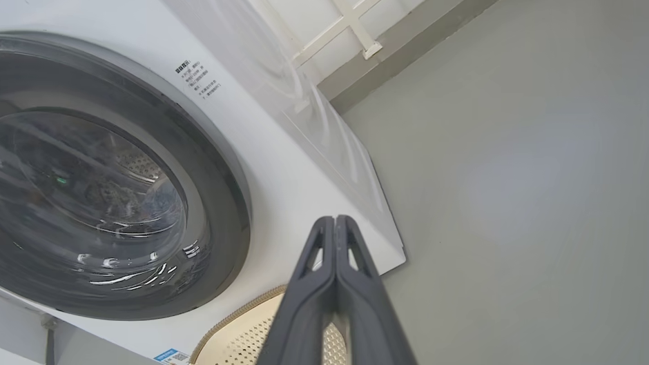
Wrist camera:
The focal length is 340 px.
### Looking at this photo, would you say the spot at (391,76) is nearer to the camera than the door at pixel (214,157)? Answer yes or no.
no

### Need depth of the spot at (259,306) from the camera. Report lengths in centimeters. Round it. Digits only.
60

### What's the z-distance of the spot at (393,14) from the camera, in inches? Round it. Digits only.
47

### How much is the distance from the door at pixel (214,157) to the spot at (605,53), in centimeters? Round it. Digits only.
73

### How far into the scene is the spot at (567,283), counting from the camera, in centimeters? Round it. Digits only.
42

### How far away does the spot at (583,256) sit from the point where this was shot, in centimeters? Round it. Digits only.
43

